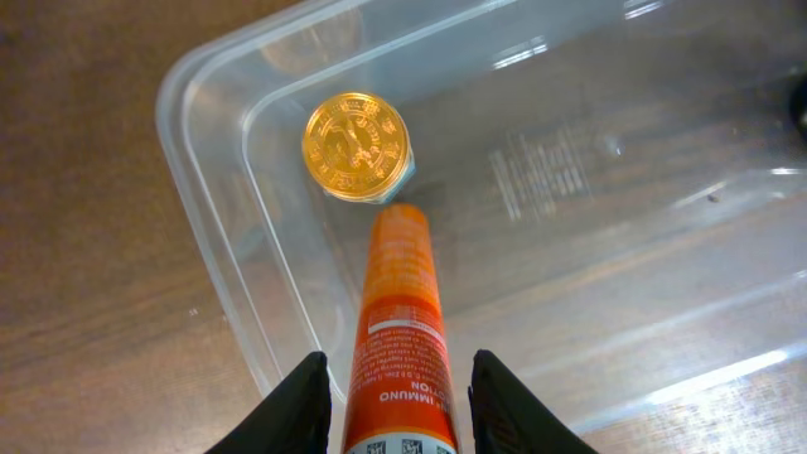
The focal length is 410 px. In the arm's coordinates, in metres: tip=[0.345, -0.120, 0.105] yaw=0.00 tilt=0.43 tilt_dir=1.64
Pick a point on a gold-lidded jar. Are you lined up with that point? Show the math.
Gold-lidded jar: at (357, 150)
Where the gripper would land: (400, 372)
Offset right in the picture ~ -0.019 m
Offset up in the picture ~ 0.060 m
Picture right, in the arm's axes = (cos(yaw), sin(yaw)) = (cos(0.00), sin(0.00)) = (1.000, 0.000)
Picture up, in the arm's axes = (-sin(yaw), cos(yaw)) = (0.000, 1.000)
Move = offset right * picture right + offset up * picture up = -0.019 * (1.000, 0.000) + 0.060 * (0.000, 1.000) = (-0.019, 0.060) m
Target = tip + move = (0.345, -0.120) + (-0.019, 0.060) = (0.326, -0.060) m
Length of the move = sqrt((-0.019)**2 + 0.060**2) = 0.063 m
Lined up (within 0.02 m)? 0.063 >= 0.02, so no
